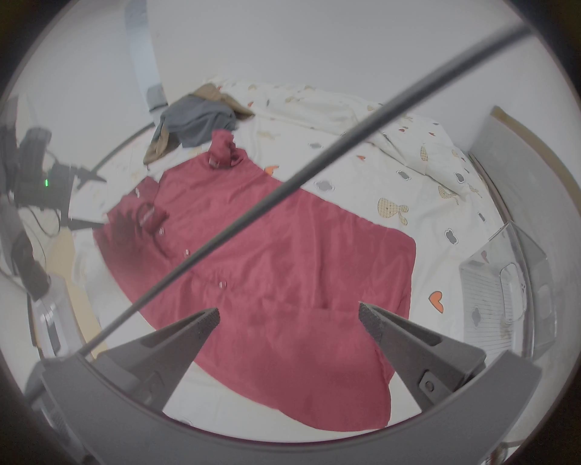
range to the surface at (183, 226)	27.2 cm
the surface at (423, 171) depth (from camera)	37.8 cm
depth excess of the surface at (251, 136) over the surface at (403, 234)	22.9 cm
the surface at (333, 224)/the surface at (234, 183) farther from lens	the surface at (234, 183)
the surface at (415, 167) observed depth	38.5 cm
